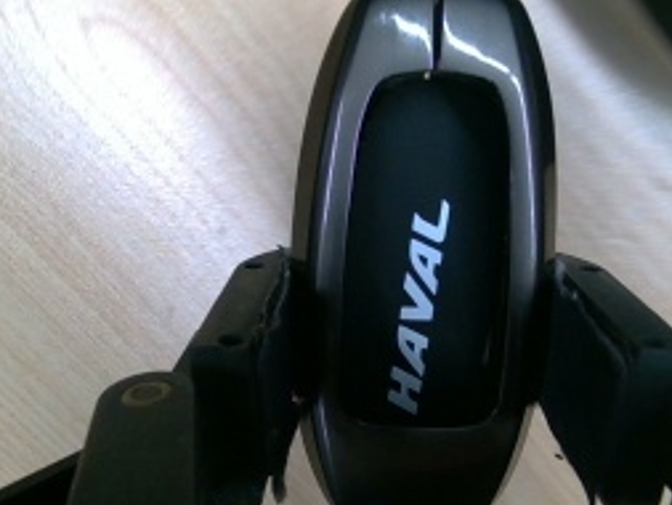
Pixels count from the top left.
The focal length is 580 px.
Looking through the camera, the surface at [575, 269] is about 8.1cm away.
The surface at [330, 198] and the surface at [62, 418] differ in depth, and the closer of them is the surface at [330, 198].
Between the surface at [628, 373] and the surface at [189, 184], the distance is 10.1cm.
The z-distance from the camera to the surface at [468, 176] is 7.5cm.
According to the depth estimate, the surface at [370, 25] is 7.4cm from the camera.
